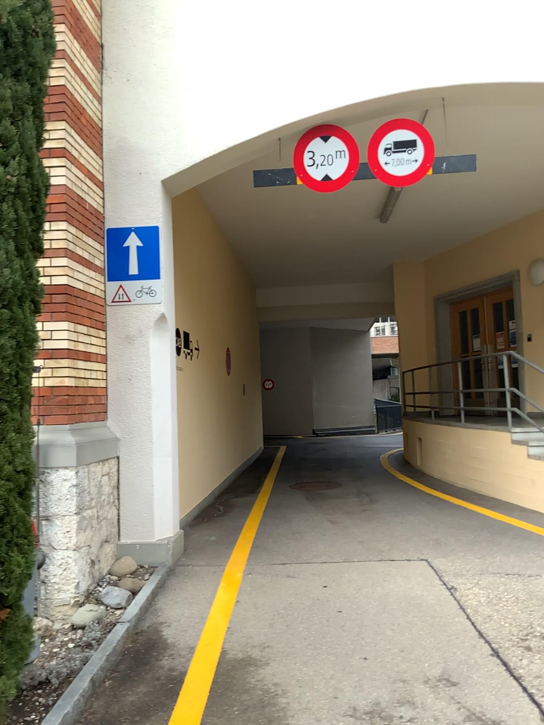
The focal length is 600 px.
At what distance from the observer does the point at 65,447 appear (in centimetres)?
436

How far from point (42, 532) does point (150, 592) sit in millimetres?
895

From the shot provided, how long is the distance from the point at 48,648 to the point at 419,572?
270cm

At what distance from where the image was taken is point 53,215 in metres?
4.52

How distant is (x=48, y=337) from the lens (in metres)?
4.48

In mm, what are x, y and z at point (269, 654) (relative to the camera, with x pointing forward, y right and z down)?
(3461, -10, 1727)

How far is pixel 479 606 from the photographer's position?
3996mm

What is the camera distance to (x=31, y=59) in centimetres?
274

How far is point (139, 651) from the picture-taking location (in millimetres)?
3578

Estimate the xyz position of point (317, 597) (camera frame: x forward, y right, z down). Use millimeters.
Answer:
(4234, 328, 1713)

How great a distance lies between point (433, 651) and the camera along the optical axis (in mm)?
3406

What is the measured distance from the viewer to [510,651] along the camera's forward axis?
338 centimetres

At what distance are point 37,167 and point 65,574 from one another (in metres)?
2.93

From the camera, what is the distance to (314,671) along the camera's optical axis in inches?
128

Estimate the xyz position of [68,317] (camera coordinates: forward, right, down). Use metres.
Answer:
(4.59, -1.55, -0.29)
